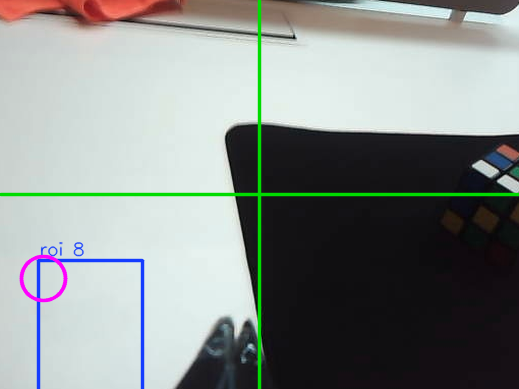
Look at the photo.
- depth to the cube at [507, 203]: 32 cm
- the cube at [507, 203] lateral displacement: 16 cm to the right
